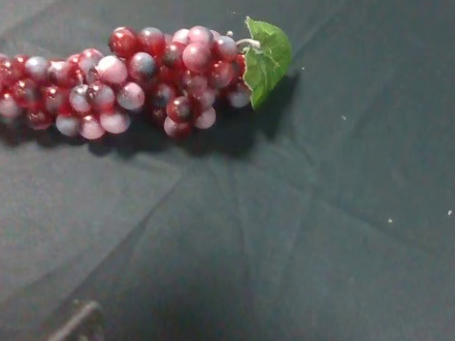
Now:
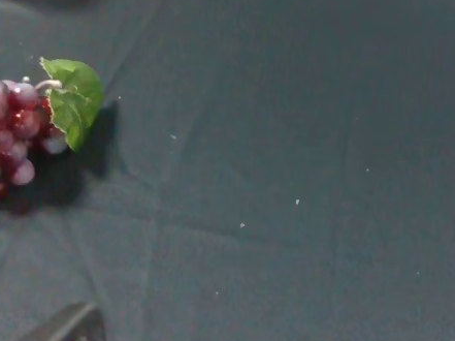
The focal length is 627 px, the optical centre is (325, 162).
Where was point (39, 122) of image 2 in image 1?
[232, 75]
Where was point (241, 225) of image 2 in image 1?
[389, 221]
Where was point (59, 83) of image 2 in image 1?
[258, 43]
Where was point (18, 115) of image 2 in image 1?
[216, 64]
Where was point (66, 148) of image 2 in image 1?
[247, 104]
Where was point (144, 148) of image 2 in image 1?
[315, 122]
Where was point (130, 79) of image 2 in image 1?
[316, 53]
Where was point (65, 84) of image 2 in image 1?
[262, 45]
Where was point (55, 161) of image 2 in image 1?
[235, 114]
